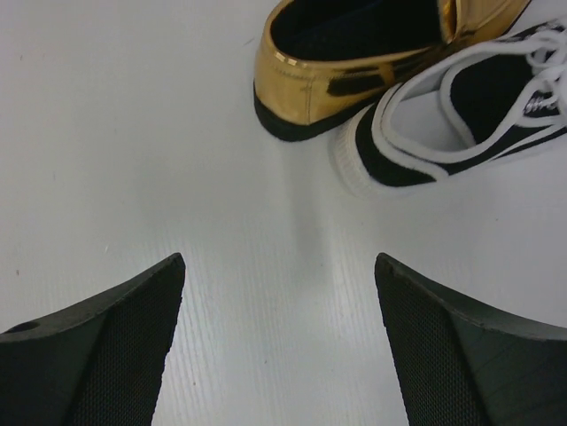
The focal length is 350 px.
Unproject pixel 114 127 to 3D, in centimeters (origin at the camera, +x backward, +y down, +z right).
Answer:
(-29.9, -7.5, -14.6)

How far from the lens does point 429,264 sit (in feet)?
0.943

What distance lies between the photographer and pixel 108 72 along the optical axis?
0.303 meters

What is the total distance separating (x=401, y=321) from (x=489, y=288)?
0.218m

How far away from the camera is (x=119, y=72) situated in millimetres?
303

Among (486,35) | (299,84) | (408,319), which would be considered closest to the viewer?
(408,319)

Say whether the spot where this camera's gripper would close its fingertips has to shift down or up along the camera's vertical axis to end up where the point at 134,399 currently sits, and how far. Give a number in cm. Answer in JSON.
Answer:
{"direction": "down", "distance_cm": 3.3}

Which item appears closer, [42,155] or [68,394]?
[68,394]

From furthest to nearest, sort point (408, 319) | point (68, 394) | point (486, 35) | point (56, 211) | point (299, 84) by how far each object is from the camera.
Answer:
1. point (56, 211)
2. point (486, 35)
3. point (299, 84)
4. point (408, 319)
5. point (68, 394)

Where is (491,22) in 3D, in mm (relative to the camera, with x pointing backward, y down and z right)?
(-255, -142, 156)

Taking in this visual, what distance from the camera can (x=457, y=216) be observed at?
0.290 m

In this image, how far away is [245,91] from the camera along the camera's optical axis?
0.300 metres

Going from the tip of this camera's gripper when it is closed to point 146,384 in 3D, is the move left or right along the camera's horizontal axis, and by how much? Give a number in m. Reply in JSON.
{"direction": "left", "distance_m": 0.041}

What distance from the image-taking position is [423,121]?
0.256 metres

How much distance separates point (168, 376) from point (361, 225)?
202mm

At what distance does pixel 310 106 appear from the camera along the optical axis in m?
0.236

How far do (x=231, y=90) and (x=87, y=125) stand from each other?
0.130 metres

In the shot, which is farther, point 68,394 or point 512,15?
point 512,15

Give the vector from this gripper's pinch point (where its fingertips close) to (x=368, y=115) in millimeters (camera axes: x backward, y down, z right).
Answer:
(-84, -87, 61)

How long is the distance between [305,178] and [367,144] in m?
0.076

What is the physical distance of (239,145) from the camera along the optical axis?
0.973 ft

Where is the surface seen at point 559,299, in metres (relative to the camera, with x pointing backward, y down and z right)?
(-0.284, 0.071, 0.231)

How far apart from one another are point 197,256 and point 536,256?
28.5cm

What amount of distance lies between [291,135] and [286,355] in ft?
0.588

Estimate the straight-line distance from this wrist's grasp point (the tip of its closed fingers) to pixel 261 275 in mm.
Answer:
144

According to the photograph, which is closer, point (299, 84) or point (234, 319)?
point (299, 84)

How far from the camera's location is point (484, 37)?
26.1 cm
